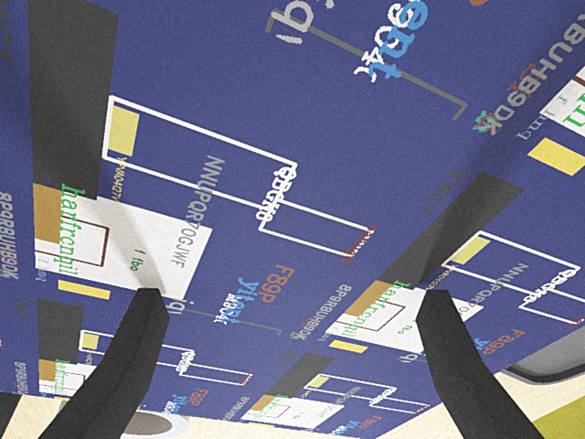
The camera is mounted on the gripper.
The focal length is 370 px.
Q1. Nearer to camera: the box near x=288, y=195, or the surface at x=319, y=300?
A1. The nearer one is the box near x=288, y=195.

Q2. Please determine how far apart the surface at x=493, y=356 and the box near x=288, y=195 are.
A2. Estimated: 0.116 m.

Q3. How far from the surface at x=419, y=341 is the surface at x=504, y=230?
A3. 0.059 m or so.

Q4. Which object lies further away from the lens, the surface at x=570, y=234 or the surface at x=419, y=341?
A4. The surface at x=419, y=341, I'd say.

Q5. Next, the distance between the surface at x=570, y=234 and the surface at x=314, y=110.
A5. Around 0.079 m.

